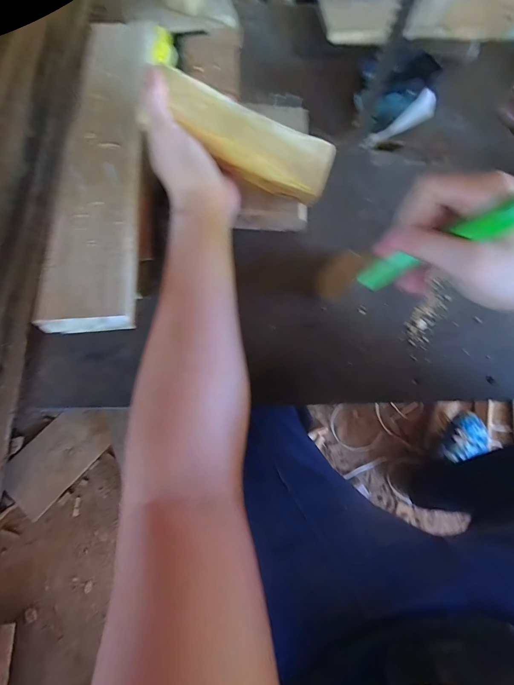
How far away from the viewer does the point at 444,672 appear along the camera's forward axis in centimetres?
28.8

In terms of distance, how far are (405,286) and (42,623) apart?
3.544 ft

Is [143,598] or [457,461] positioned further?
[457,461]

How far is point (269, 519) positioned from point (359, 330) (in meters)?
0.250

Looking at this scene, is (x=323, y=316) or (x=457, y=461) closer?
(x=323, y=316)

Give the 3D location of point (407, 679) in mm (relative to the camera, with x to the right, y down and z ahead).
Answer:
(129, 289, 288)

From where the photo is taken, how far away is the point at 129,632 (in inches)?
6.69

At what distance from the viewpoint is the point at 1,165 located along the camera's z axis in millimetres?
1015

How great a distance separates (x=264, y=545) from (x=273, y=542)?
13mm

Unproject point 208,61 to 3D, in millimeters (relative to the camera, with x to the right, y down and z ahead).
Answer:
(-64, -373, 448)

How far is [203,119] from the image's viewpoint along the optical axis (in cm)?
30.0

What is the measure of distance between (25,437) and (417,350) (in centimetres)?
103.2

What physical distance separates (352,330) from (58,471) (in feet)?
3.102

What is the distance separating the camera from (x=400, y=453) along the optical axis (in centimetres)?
98.5

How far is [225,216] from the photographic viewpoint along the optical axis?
0.310 m

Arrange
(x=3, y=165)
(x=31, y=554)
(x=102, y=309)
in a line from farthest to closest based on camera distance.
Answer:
(x=3, y=165)
(x=31, y=554)
(x=102, y=309)

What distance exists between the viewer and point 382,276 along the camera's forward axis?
0.945 feet

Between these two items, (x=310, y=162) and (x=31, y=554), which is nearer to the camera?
(x=310, y=162)

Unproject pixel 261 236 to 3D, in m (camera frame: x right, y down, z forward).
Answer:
(0.004, -0.113, 0.359)

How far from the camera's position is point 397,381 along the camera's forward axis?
324 mm

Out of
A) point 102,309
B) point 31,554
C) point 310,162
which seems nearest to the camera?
point 102,309

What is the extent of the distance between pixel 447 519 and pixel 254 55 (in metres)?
1.117

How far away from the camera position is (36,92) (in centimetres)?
109.1
